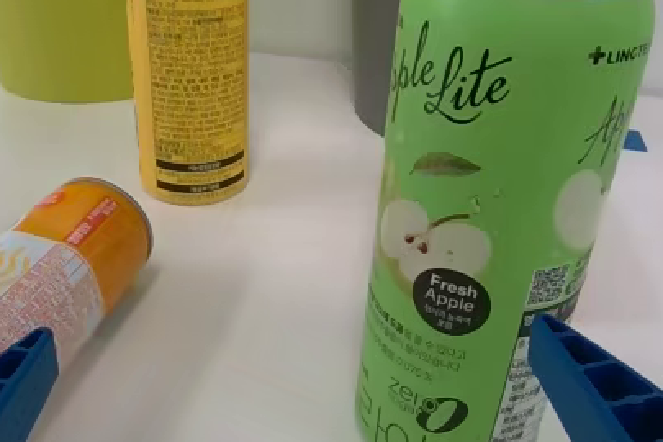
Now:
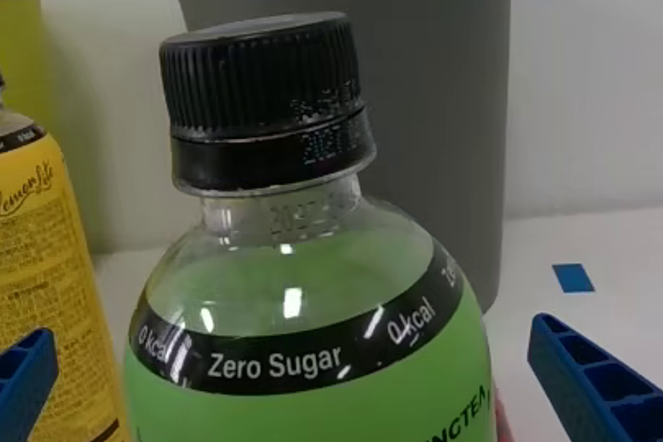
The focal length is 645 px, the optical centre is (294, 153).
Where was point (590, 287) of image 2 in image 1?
[644, 148]
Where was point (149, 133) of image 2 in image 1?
out of view
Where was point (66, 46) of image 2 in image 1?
out of view
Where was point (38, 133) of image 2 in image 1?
out of view
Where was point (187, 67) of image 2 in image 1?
out of view
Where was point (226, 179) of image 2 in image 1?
out of view
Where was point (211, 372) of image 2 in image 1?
out of view
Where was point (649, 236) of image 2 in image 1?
out of view
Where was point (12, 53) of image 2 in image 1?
out of view
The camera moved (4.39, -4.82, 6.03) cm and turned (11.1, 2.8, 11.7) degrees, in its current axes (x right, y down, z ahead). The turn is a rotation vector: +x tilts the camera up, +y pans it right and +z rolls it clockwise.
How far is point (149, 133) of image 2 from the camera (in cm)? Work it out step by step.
In image 1: out of view, so can't triangulate
Depth by eye ≈ 53.3 cm
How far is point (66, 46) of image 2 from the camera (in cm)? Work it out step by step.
In image 1: out of view, so can't triangulate
Depth by eye ≈ 51.6 cm
